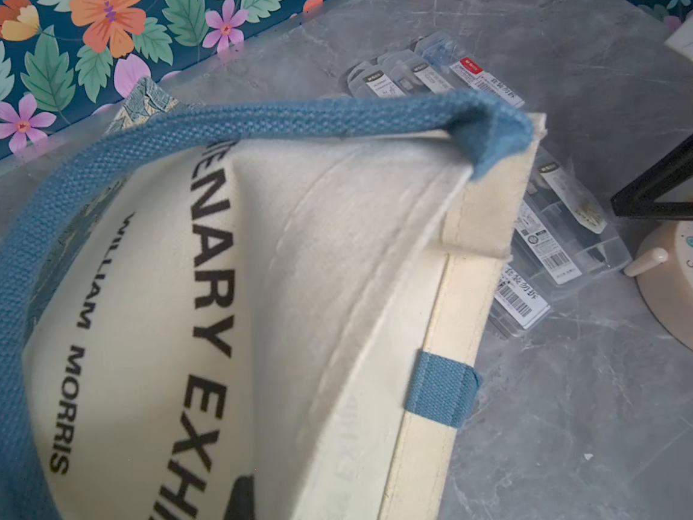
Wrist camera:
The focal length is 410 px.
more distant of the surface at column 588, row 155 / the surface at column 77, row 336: The surface at column 588, row 155
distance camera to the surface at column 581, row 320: 376 millimeters
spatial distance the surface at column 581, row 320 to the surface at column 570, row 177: 142 millimeters
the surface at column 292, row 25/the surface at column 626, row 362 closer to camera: The surface at column 626, row 362
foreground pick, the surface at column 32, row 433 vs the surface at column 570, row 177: The surface at column 32, row 433
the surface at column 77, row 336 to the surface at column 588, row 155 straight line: 488 millimeters
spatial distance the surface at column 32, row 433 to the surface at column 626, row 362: 405 millimeters
